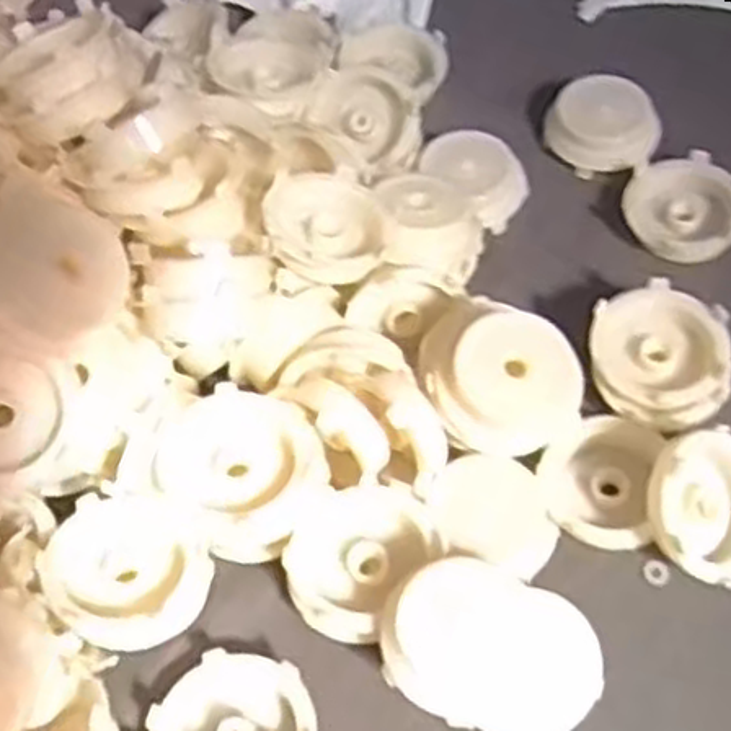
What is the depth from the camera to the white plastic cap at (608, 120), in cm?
52.3
